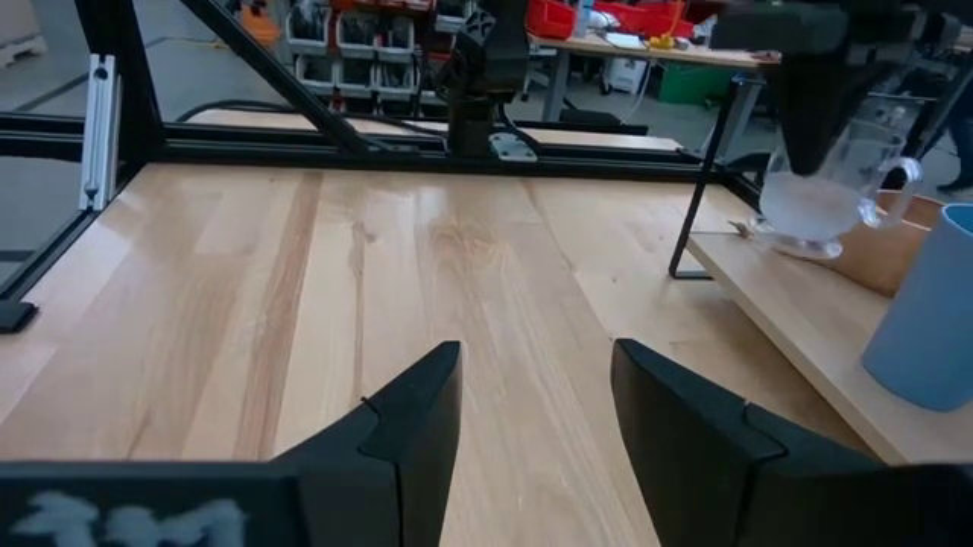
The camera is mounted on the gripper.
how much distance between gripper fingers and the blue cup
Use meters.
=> 0.302
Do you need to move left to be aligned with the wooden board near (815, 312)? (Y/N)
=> N
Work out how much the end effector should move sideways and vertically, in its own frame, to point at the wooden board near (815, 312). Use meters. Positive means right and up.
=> [0.236, -0.099]
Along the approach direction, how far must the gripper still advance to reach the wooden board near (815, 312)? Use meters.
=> 0.239
